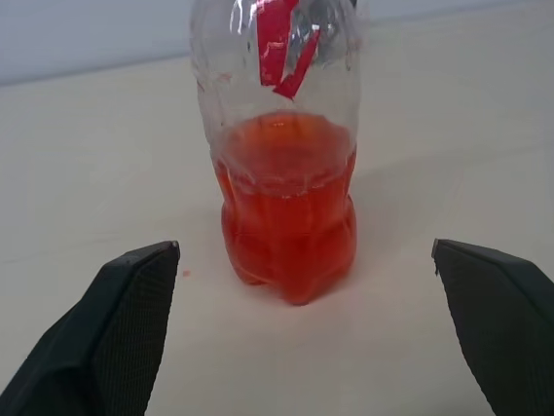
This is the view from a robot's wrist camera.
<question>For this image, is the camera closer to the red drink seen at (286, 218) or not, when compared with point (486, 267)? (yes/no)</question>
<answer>no</answer>
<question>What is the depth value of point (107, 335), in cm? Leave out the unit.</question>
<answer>6.1</answer>
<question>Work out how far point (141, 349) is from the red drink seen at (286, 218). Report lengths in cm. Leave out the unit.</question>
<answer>8.8</answer>
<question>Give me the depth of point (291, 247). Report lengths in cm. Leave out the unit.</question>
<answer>16.1</answer>
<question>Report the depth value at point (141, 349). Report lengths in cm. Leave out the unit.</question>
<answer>7.4</answer>
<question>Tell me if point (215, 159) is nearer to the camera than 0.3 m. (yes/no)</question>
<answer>yes</answer>
